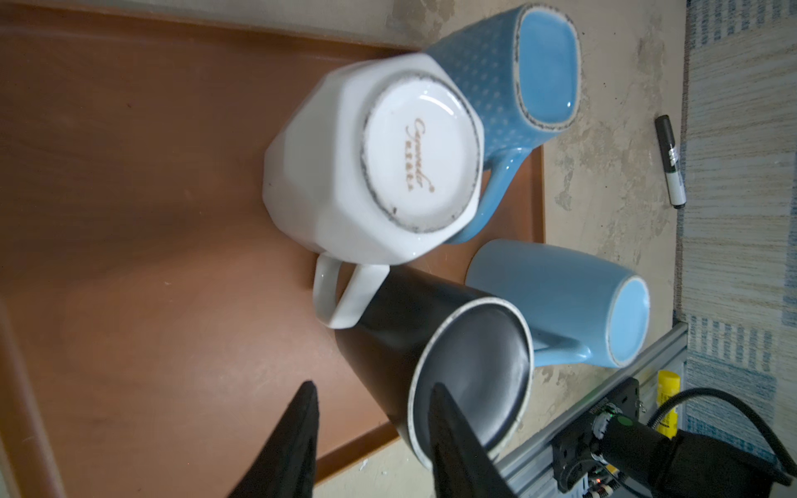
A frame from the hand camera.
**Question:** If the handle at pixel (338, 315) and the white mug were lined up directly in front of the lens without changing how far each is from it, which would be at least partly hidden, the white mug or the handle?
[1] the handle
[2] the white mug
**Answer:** [1]

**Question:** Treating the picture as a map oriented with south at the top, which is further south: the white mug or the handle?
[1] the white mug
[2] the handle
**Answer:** [1]

